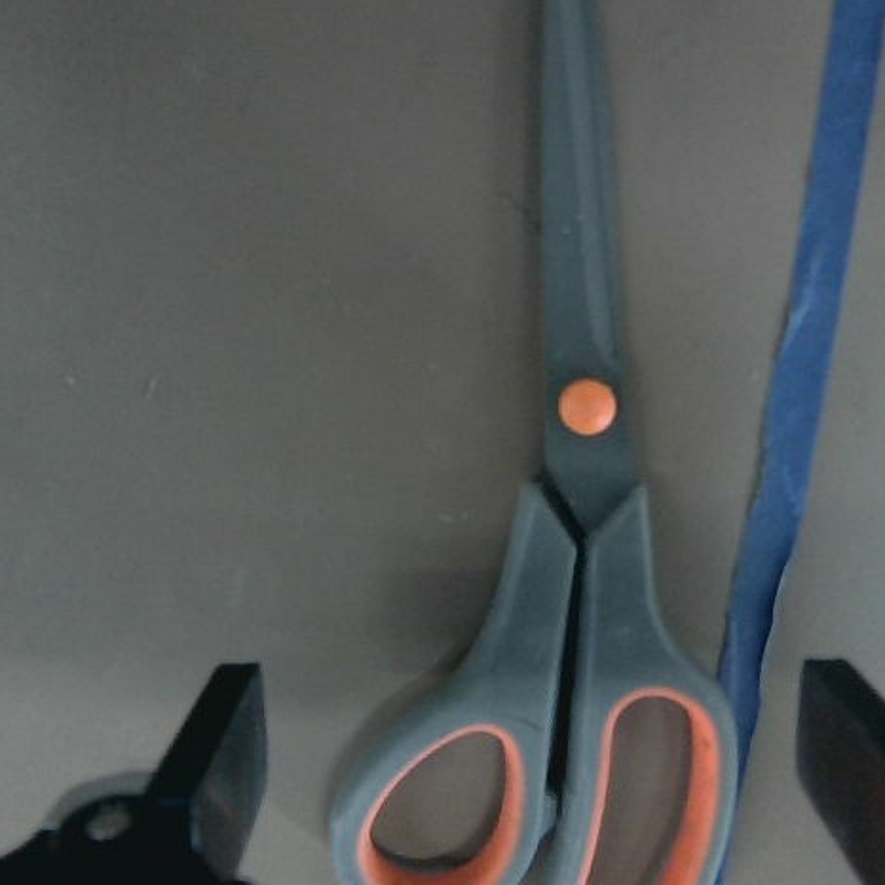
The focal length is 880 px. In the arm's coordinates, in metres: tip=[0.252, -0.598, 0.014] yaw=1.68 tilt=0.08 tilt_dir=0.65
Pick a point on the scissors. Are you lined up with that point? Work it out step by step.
Scissors: pixel (572, 648)
Spot straight below the gripper: (524, 743)
Gap right in the image ≈ 0.010 m
Gap up in the image ≈ 0.015 m
Image right, in the arm's axes = (cos(yaw), sin(yaw)) = (cos(1.68), sin(1.68)) = (-0.109, 0.994)
Image up, in the arm's axes = (-sin(yaw), cos(yaw)) = (-0.994, -0.109)
Move = gap right × image right + gap up × image up = 0.010 × (-0.109, 0.994) + 0.015 × (-0.994, -0.109) = (-0.016, 0.008) m
Target = tip + move = (0.252, -0.598) + (-0.016, 0.008) = (0.236, -0.590) m
Distance to move = √((-0.016)² + 0.008²) = 0.018 m
Lined up (within 0.02 m)? 0.018 < 0.02, so yes
